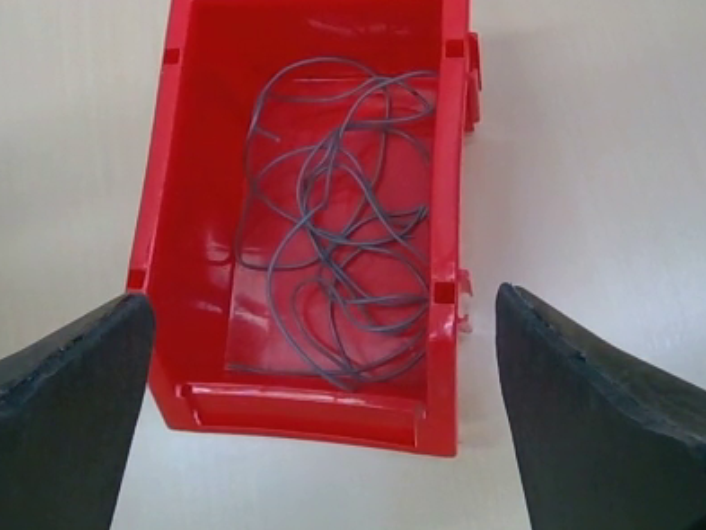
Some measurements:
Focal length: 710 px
The z-distance from the camera to the spot at (110,241) is 350 millimetres.
Measured in 3D, the distance from the spot at (564,502) to the spot at (489,369) is 199 millimetres.
The distance between the camera and the spot at (564,502) comes out to 107 millimetres.
From the lens, the spot at (20,516) is about 92 millimetres away.
